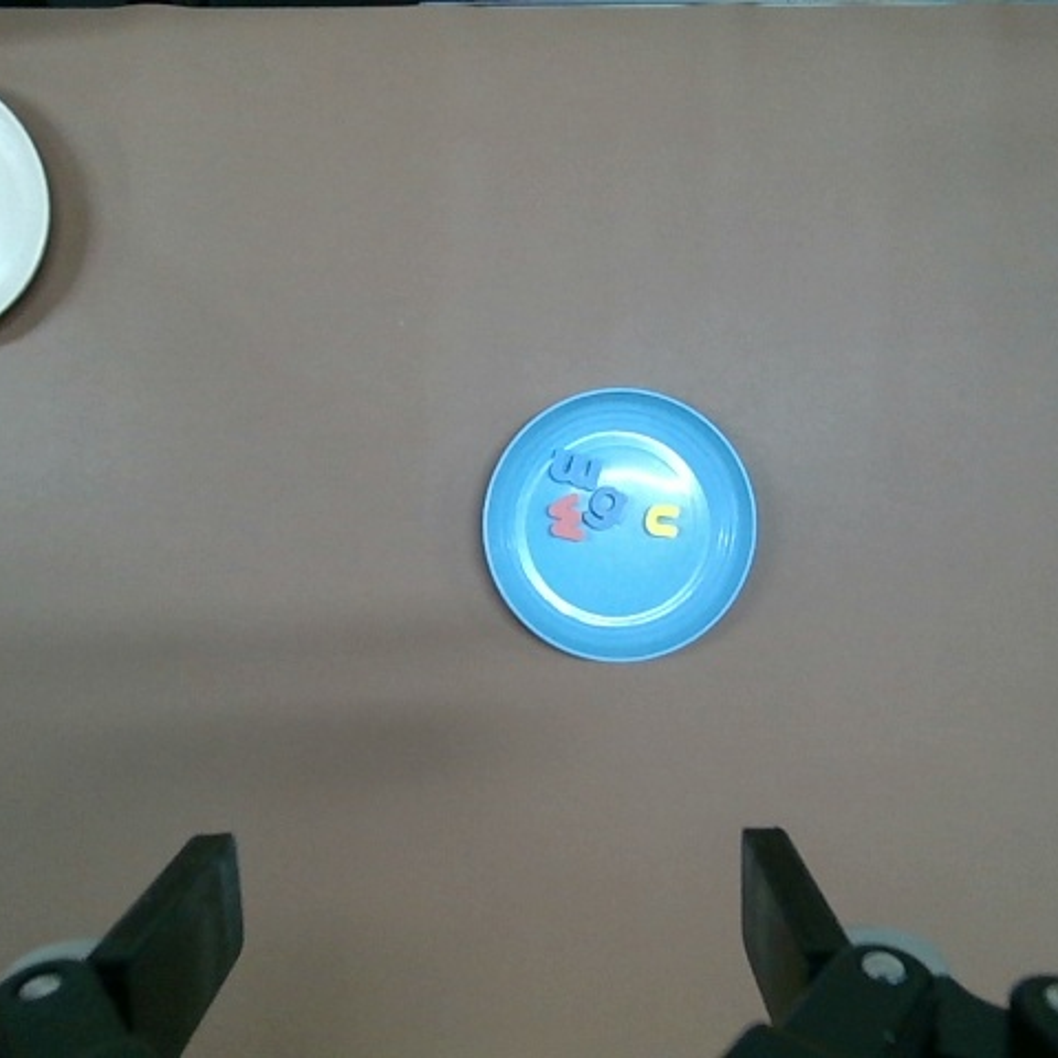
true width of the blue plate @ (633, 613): 19.9 cm
